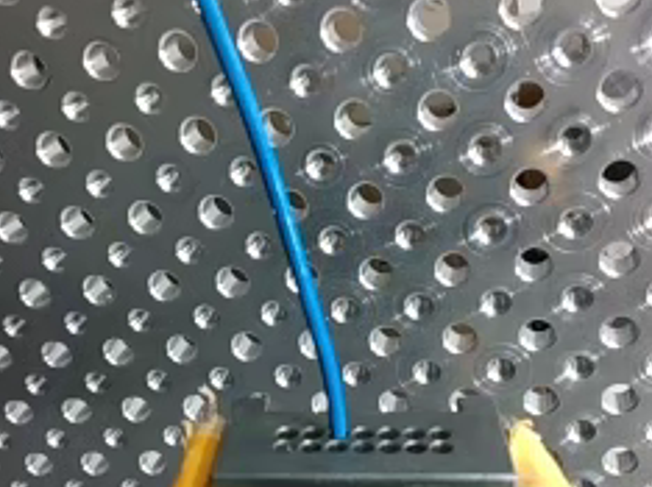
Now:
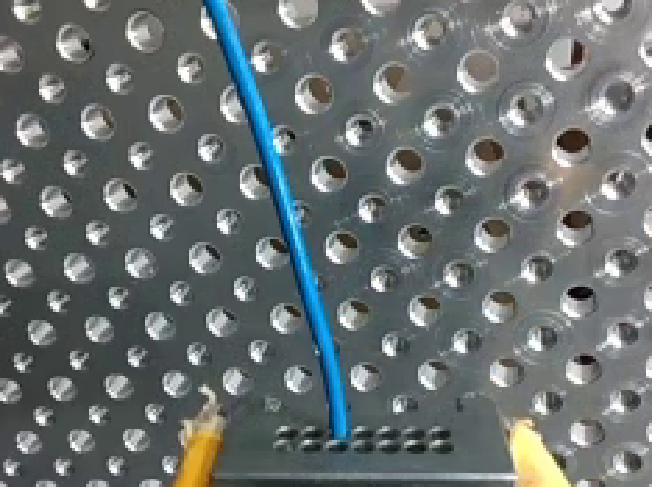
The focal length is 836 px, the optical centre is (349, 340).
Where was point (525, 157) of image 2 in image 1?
[484, 194]
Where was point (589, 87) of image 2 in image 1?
[547, 129]
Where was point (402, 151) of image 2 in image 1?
[363, 185]
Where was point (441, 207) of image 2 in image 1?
[401, 241]
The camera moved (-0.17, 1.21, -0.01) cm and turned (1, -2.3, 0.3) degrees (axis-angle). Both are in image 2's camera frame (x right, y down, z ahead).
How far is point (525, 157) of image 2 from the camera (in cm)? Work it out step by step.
Match in image 1: (484, 194)
Lens distortion: small
With the camera's turn undone = (484, 194) rotated by (-1, 2.3, -0.3) degrees = (517, 207)
Shift in y = 207 − 157 = 50 px
Pixels from centre = 207 − 340 = -133 px
Depth = (focal length × move down − pixels from centre × move ahead) ÷ shift = (836 × 1.21 − (-133) × (-0.01)) ÷ 50 = (1011.56 − 1.33) ÷ 50 = 1010.23 ÷ 50 = 20.2 cm
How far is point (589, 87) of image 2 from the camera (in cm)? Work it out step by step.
Match in image 1: (547, 129)
Lens distortion: small
With the camera's turn undone = (547, 129) rotated by (-1, 2.3, -0.3) degrees = (581, 141)
Shift in y = 141 − 87 = 54 px
Pixels from centre = 141 − 340 = -199 px
Depth = (focal length × move down − pixels from centre × move ahead) ÷ shift = (836 × 1.21 − (-199) × (-0.01)) ÷ 54 = (1011.56 − 1.99) ÷ 54 = 1009.57 ÷ 54 = 18.7 cm
